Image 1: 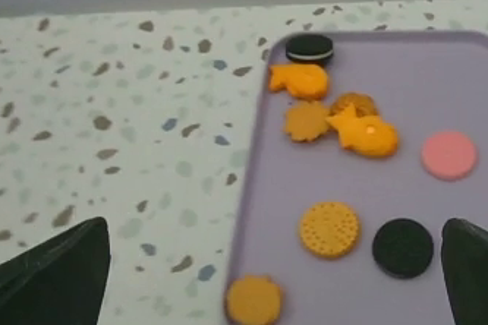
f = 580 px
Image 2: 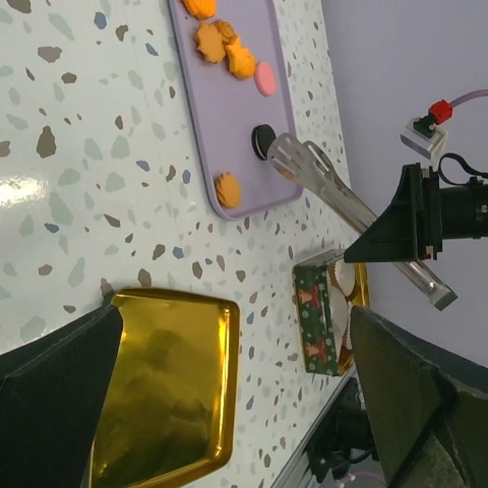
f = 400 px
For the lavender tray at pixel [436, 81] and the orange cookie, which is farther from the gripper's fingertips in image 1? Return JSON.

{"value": "lavender tray"}

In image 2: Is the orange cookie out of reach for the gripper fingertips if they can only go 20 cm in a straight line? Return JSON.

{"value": true}

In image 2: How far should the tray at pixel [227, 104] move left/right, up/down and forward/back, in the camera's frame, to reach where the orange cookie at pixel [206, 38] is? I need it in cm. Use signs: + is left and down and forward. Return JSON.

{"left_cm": 1.9, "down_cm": -5.7, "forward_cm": -4.5}

